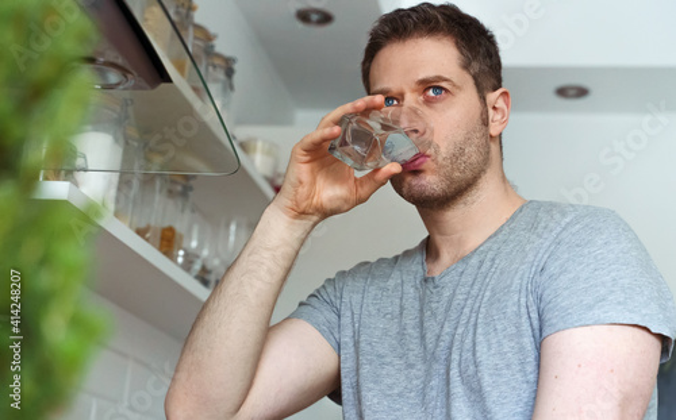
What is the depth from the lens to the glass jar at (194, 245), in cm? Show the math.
Opposite edges: (194, 204), (196, 278)
Actual size across the line of sight ≈ 17.7 cm
Size in the image = sqrt((196 - 194)^2 + (278 - 204)^2) = 74 px
Focal length ≈ 790 px
Depth = focal length * actual size / size in the image = 790 * 17.7 / 74 = 189.0 cm
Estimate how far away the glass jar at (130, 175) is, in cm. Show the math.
Opposite edges: (136, 128), (123, 222)
Actual size across the line of sight ≈ 17.6 cm
Size in the image = sqrt((136 - 123)^2 + (222 - 128)^2) = 95 px
Depth = focal length * actual size / size in the image = 790 * 17.6 / 95 = 146.4 cm
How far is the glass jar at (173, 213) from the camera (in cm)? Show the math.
Opposite edges: (182, 175), (163, 255)
Actual size across the line of sight ≈ 18.0 cm
Size in the image = sqrt((182 - 163)^2 + (255 - 175)^2) = 82 px
Depth = focal length * actual size / size in the image = 790 * 18.0 / 82 = 173.4 cm
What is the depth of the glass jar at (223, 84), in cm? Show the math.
Opposite edges: (230, 56), (227, 127)
Actual size across the line of sight ≈ 17.4 cm
Size in the image = sqrt((230 - 227)^2 + (127 - 56)^2) = 71 px
Depth = focal length * actual size / size in the image = 790 * 17.4 / 71 = 193.6 cm
